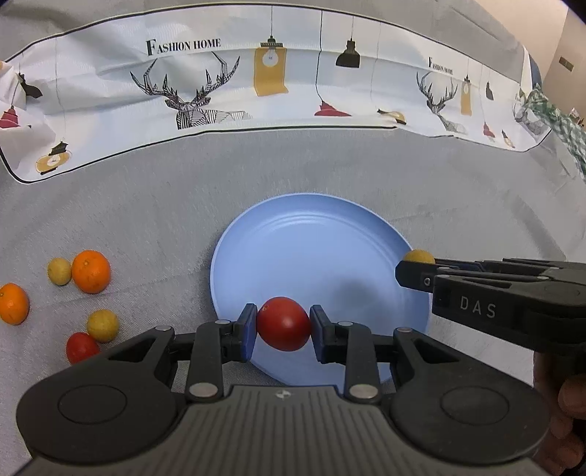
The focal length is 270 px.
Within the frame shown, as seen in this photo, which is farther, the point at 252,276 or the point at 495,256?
the point at 495,256

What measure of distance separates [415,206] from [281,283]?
0.730 ft

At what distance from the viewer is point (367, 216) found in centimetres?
28.1

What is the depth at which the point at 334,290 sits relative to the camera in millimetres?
240

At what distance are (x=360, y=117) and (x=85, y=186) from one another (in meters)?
0.468

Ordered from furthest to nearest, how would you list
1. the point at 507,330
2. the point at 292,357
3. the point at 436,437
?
the point at 292,357 > the point at 507,330 > the point at 436,437

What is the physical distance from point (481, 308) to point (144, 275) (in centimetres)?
24.5

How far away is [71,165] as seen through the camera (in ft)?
0.926

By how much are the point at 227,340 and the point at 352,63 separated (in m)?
0.569

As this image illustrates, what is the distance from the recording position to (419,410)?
0.160 ft

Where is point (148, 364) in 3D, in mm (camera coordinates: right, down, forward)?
(-41, 35, 66)

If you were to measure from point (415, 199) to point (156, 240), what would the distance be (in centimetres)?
32.7

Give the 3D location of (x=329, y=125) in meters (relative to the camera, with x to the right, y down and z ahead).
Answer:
(0.071, -0.199, 0.420)

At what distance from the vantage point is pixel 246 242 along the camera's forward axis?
248mm

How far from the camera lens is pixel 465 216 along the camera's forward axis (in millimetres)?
346

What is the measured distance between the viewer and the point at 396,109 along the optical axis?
0.527 meters

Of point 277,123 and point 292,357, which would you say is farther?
point 277,123

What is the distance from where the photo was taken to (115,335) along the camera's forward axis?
176mm

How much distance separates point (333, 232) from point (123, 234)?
0.711 feet

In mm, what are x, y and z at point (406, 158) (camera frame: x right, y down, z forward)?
(199, -144, 406)

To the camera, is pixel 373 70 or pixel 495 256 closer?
pixel 495 256

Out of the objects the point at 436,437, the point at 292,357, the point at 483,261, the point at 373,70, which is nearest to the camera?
the point at 436,437

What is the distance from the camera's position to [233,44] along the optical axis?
0.367m
